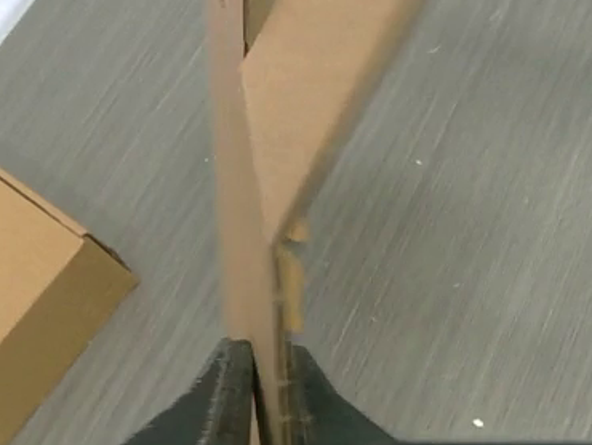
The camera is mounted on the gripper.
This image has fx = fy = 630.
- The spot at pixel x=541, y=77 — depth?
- Estimated at 43.4 cm.
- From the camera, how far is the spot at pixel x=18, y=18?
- About 60.6 cm from the camera.
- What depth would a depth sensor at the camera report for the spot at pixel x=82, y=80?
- Estimated at 54.1 cm.
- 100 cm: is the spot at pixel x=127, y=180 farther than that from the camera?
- no
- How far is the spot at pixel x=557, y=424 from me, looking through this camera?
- About 32.4 cm from the camera.
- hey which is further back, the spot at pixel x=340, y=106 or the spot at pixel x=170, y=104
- The spot at pixel x=170, y=104 is deeper.
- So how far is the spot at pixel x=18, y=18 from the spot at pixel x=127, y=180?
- Straight line: 24.9 cm.
